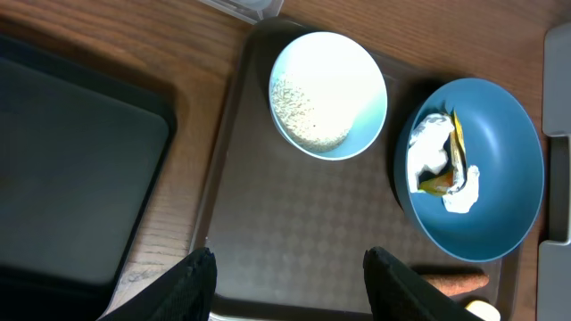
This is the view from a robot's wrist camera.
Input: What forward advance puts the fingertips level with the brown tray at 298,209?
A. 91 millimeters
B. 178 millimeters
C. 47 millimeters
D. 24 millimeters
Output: B
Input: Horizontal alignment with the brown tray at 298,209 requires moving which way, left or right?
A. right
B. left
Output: A
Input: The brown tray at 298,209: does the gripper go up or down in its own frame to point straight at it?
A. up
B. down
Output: B
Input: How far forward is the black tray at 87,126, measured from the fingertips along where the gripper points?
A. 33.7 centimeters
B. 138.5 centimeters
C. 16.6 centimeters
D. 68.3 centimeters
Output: C
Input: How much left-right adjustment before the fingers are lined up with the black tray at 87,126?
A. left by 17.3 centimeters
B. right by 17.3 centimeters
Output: A
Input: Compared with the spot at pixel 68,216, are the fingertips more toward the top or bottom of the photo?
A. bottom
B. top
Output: A
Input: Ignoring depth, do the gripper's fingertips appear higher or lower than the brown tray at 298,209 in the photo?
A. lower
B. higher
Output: A
